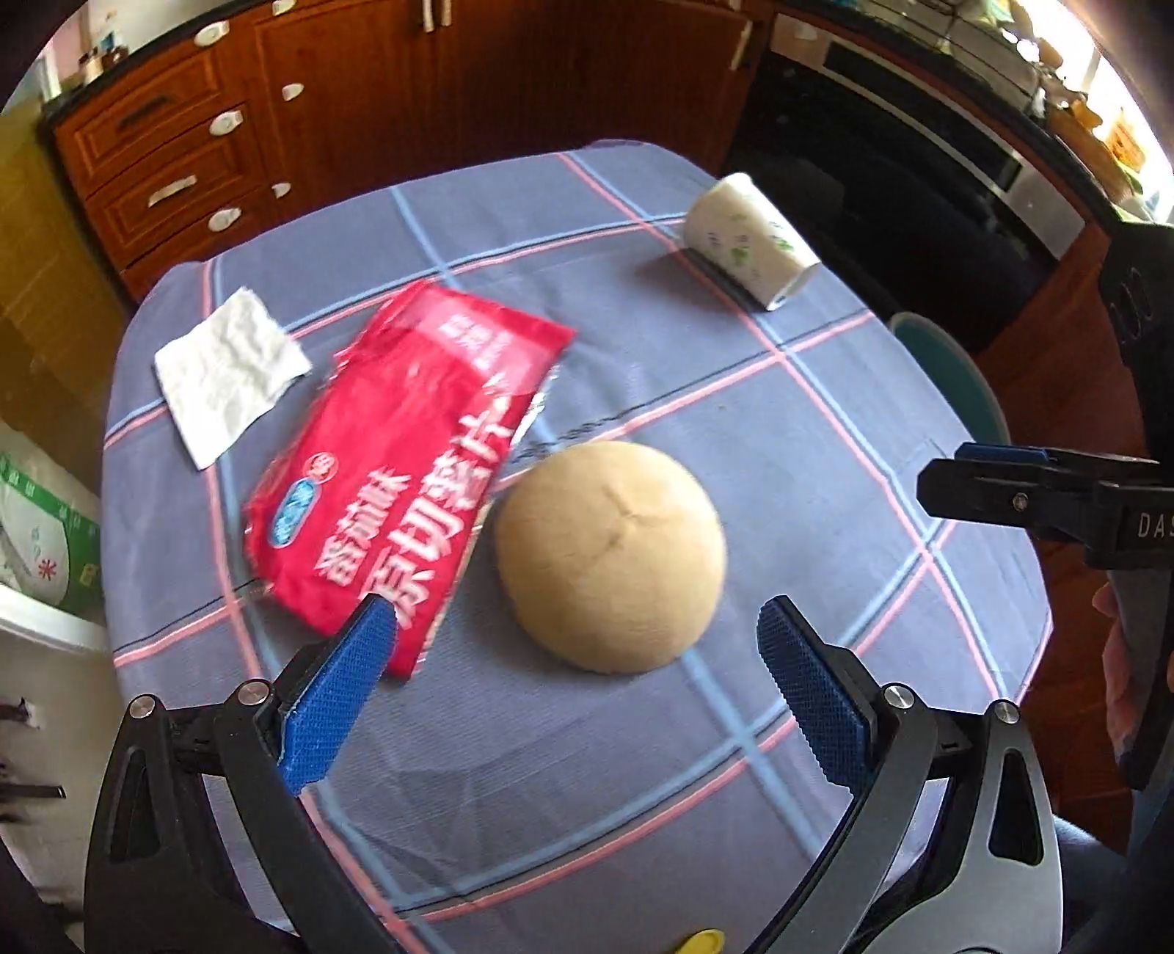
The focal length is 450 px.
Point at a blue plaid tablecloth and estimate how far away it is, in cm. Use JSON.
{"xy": [734, 770], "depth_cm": 15.3}
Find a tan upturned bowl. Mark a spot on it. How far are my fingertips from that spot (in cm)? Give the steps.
Where the fingertips would meet: pixel (573, 593), depth ≈ 13.1 cm
Tan upturned bowl: pixel (612, 550), depth ≈ 15.6 cm
Forward = object depth - fingertip depth = 15.6 - 13.1 = 2.5 cm
Right of the fingertips ≈ 1.4 cm
Down from the fingertips ≈ -0.9 cm
Straight-line distance = sqrt(forward^2 + right^2 + down^2) = sqrt(2.5^2 + 1.4^2 + (-0.9)^2) = 3.0 cm
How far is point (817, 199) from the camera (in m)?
0.601
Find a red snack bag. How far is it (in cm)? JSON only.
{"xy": [403, 470], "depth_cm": 18.2}
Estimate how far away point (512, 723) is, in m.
0.156
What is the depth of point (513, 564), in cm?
16.9
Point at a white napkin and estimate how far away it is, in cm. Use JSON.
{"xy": [227, 371], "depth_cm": 20.8}
